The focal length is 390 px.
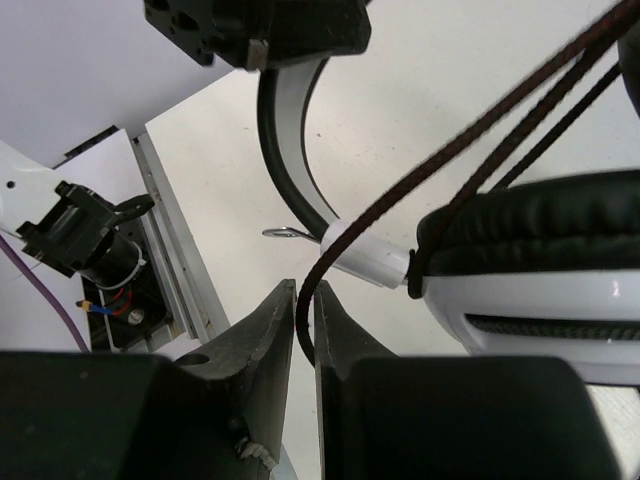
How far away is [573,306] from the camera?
8.9 centimetres

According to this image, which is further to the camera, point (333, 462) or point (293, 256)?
point (293, 256)

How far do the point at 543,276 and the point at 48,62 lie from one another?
699 mm

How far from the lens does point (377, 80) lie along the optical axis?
54.4 cm

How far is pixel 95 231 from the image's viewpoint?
0.39m

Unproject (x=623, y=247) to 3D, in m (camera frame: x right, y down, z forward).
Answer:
(0.065, 0.000, 0.083)

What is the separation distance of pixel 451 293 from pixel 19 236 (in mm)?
383

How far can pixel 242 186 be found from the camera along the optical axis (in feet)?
1.68

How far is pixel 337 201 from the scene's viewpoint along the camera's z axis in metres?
0.45

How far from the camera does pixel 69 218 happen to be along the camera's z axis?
36.7 cm

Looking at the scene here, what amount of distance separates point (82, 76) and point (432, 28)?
53.0 cm

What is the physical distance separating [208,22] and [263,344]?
3.54 inches

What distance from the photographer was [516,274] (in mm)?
96

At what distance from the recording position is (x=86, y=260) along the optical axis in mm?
405

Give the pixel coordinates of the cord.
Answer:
(500, 154)

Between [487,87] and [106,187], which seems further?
[106,187]

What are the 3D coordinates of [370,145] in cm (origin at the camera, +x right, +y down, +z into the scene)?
(6.2, -12.4, 48.5)

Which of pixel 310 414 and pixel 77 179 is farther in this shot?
pixel 77 179
